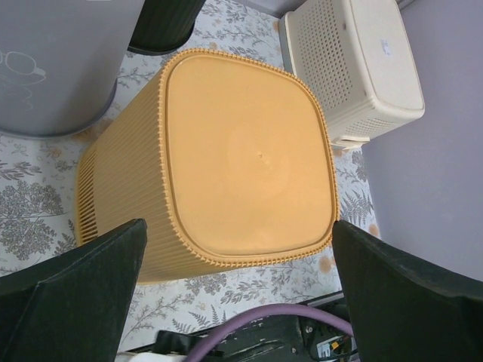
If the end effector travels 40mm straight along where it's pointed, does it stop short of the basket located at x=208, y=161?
Yep.
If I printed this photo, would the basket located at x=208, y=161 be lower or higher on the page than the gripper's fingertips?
In the photo, the basket located at x=208, y=161 appears higher than the gripper's fingertips.
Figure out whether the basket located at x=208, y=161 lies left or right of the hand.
The answer is left.
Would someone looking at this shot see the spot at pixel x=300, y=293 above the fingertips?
Nope.
